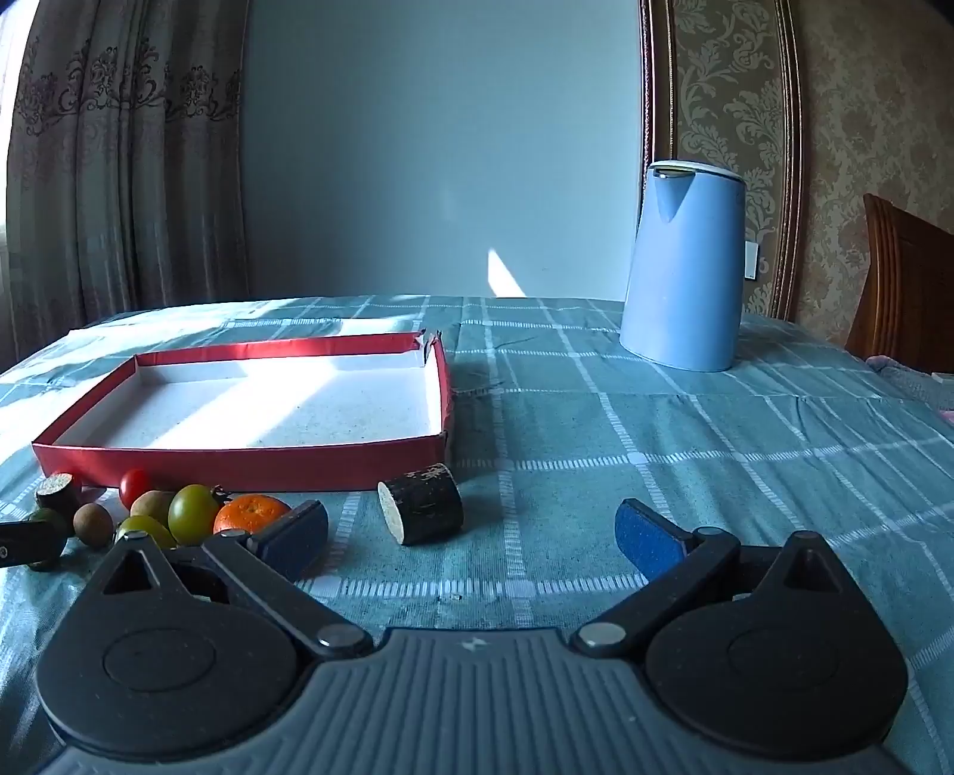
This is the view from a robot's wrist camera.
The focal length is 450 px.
1. width of the dark cut cylinder at pixel (422, 507)?
3.9 cm.
2. Out of the blue kettle and the red cherry tomato at pixel (134, 483), which is closer in?
The red cherry tomato.
